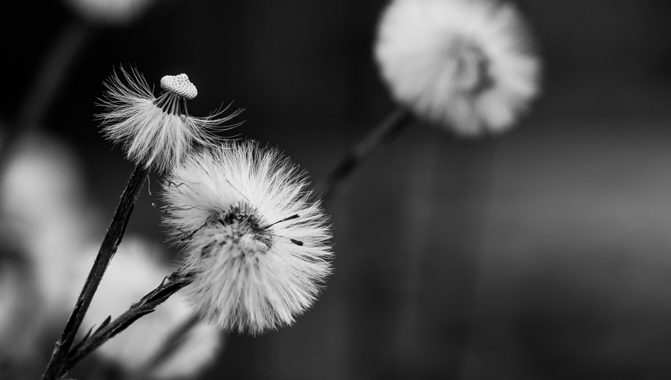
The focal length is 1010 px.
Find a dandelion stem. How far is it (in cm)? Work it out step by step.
Pixel: (127, 319)
Edges: (61, 370), (187, 277)
Size in the image = √((187 − 61)² + (370 − 277)²) = 157 px
Physical size ≈ 2.8 cm
Distance = focal length × physical size ÷ size in the image = 1010 × 2.8 ÷ 157 = 18.0 cm
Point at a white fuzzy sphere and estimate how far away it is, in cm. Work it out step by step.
Pixel: (248, 236)
Edges: (214, 150), (281, 325)
Size in the image = √((281 − 214)² + (325 − 150)²) = 187 px
Physical size ≈ 3.8 cm
Distance = focal length × physical size ÷ size in the image = 1010 × 3.8 ÷ 187 = 20.5 cm
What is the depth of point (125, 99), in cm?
20.0
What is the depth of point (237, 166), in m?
0.21
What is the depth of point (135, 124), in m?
0.19
